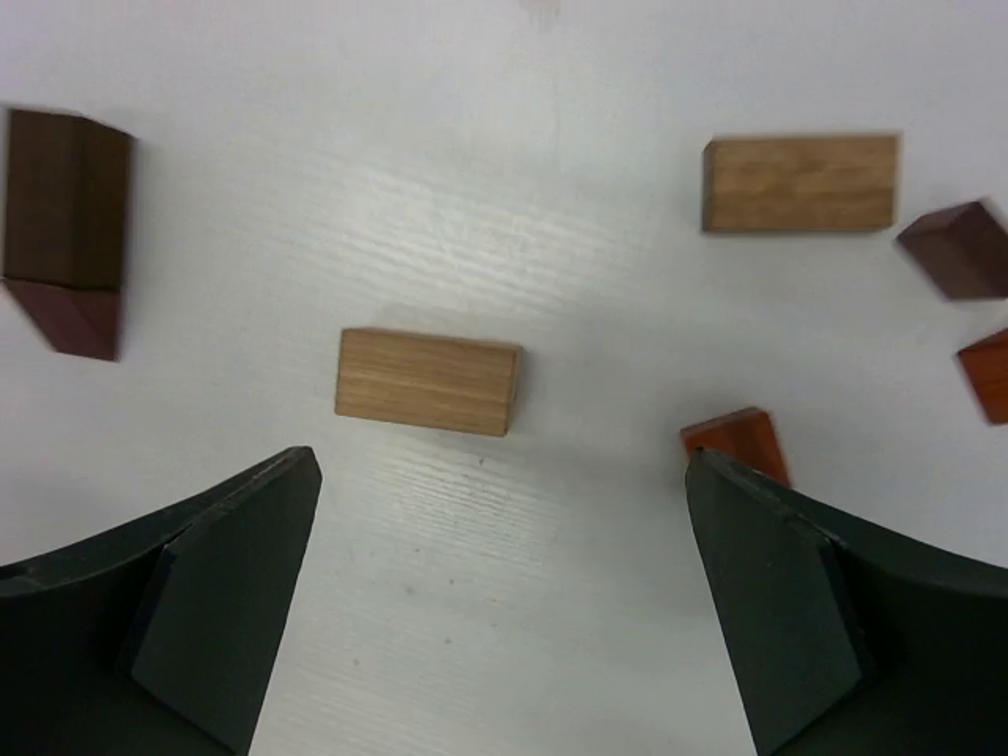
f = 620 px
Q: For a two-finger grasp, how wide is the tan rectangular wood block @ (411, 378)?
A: about 28 mm
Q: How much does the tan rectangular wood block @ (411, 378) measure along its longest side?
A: about 56 mm
